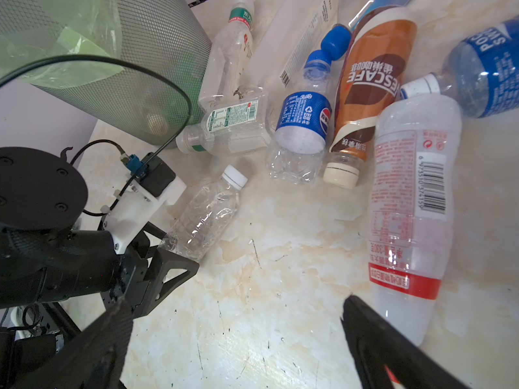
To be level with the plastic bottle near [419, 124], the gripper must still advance 107 millimetres.
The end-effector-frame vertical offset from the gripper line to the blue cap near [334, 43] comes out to 111 millimetres up.
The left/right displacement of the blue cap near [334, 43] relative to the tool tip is 119 millimetres right.
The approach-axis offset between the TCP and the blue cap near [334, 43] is 235 millimetres.
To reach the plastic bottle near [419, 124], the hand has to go right.
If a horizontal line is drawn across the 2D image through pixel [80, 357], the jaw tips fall above it.
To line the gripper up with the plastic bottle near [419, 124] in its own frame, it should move 144 millimetres right and 50 millimetres up.
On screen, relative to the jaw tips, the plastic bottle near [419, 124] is higher.
